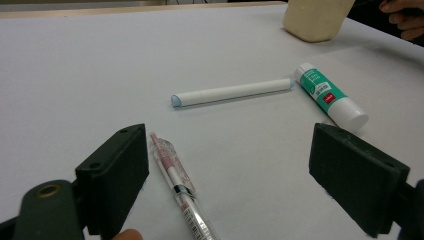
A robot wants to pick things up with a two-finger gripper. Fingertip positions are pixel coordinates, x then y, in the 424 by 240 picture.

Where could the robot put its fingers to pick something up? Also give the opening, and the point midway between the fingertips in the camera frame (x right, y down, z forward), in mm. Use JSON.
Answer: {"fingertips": [[230, 84], [245, 106]], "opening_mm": 41, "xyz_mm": [28, -28, 236]}

